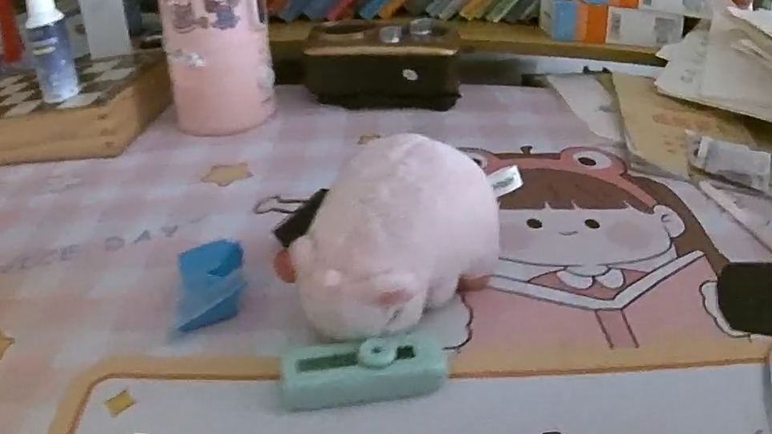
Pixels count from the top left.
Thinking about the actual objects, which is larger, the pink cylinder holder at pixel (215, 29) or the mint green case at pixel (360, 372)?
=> pink cylinder holder
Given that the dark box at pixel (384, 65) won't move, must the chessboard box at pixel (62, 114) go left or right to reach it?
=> right
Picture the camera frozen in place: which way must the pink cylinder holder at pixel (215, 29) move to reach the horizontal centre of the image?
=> right
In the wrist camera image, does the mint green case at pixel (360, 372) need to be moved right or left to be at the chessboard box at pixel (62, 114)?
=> left
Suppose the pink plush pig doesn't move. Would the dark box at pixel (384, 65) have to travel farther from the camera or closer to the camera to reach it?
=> closer
